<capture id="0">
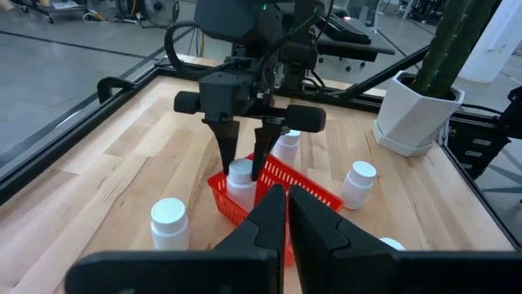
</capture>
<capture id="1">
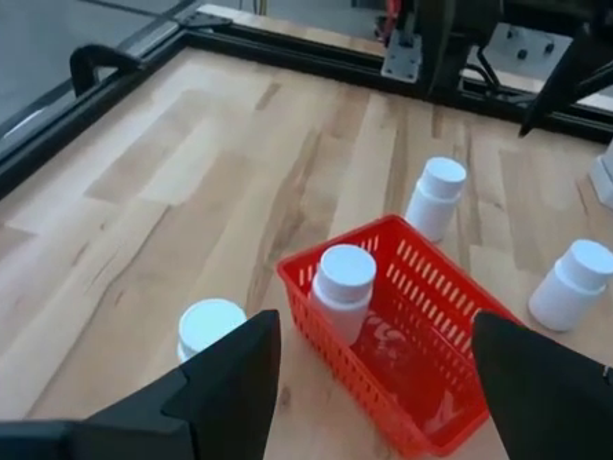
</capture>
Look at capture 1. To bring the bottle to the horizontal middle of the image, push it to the left.
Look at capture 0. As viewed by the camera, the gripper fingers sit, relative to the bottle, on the right.
